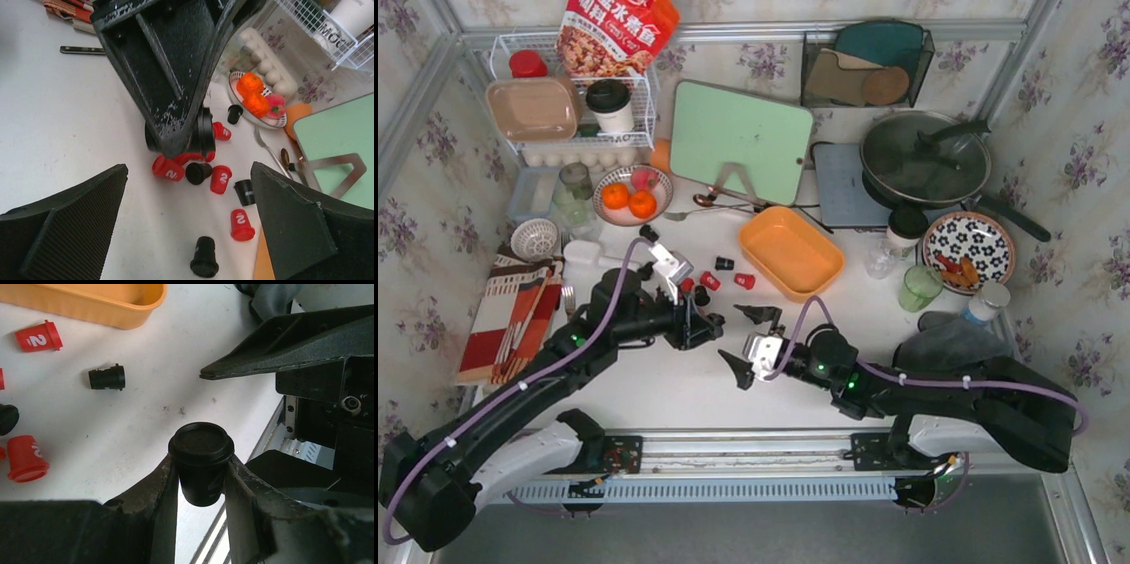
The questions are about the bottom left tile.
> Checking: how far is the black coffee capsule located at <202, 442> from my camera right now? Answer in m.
Roughly 0.126m.
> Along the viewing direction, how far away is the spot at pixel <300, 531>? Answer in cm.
Roughly 4.3cm.
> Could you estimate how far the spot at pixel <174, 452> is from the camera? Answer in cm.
Roughly 12.5cm.
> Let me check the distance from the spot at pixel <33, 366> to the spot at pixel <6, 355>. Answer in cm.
Roughly 2.9cm.
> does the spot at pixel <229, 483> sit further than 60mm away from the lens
Yep.
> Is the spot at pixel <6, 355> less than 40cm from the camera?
Yep.
